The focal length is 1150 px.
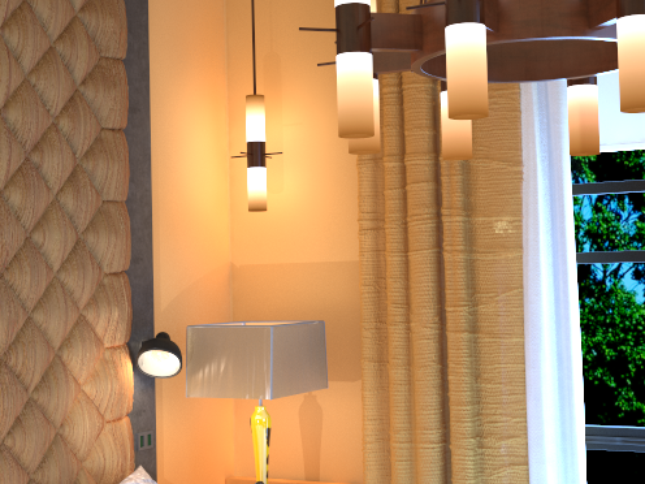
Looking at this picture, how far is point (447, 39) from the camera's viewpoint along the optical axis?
249 cm

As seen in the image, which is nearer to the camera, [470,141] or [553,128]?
[470,141]

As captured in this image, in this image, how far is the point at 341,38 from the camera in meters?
2.76

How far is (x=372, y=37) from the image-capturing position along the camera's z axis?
2789mm

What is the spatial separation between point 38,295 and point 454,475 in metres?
1.85

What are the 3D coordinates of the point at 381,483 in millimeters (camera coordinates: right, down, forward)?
(254, 1039, 5000)

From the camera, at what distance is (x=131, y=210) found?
4.80 m

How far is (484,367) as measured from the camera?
15.8ft

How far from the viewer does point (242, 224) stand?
5.54 meters

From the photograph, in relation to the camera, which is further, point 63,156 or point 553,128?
point 553,128

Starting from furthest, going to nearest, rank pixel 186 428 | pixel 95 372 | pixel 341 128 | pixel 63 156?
pixel 186 428 → pixel 95 372 → pixel 63 156 → pixel 341 128

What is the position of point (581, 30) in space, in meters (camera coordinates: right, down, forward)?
(0.59, -0.48, 2.63)

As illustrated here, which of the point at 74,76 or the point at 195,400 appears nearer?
the point at 74,76

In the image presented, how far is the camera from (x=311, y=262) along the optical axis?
211 inches

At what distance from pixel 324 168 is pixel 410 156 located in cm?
58

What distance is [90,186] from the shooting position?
4506mm

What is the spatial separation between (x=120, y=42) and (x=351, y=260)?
4.71 feet

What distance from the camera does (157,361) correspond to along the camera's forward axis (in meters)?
4.75

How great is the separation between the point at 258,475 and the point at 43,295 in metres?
1.27

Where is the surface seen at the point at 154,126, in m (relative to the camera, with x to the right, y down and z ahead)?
(-0.74, -0.51, 5.05)

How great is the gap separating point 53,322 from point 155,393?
30.0 inches

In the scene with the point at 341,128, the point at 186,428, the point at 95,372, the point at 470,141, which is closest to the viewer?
the point at 341,128

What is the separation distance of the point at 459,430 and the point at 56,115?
206 centimetres
